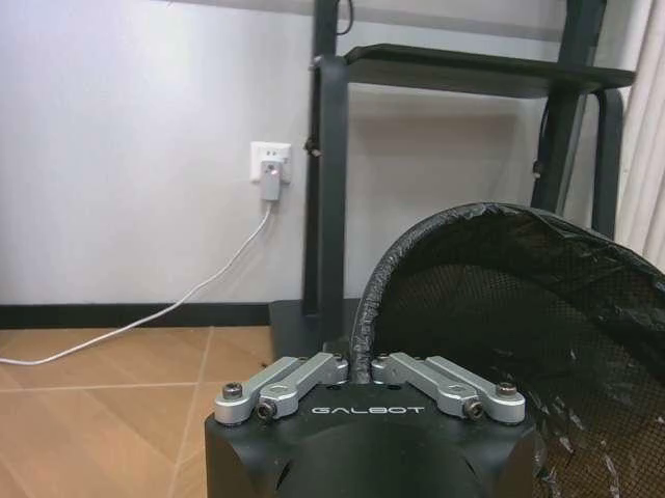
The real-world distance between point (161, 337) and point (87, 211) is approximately 12 inches.
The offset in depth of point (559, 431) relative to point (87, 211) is -24 inches.
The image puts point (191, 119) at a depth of 33 inches.
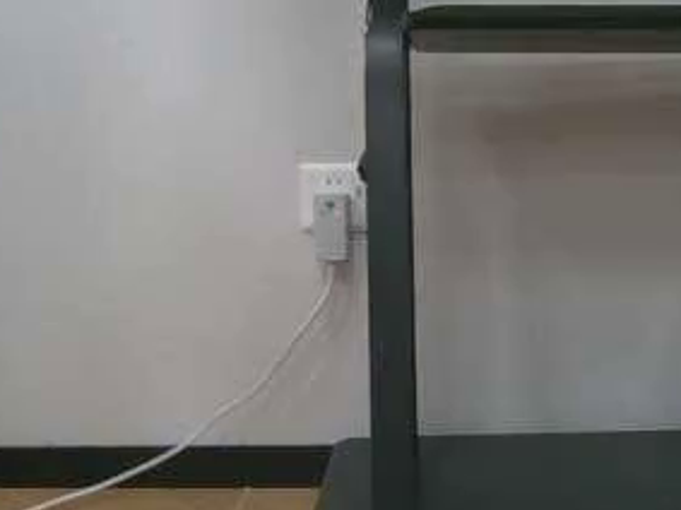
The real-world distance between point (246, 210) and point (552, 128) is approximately 16 inches.
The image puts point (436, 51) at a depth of 43 inches.
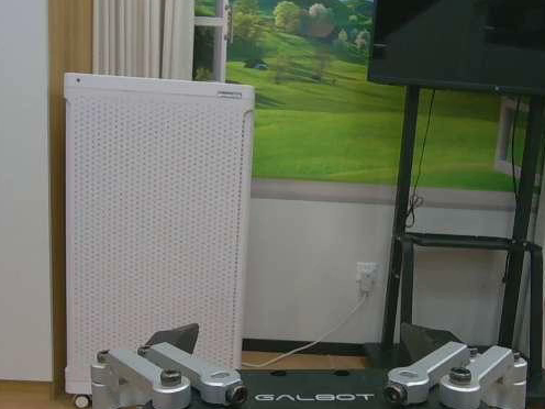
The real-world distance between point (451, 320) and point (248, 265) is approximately 37 inches.
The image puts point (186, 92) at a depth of 51 inches.
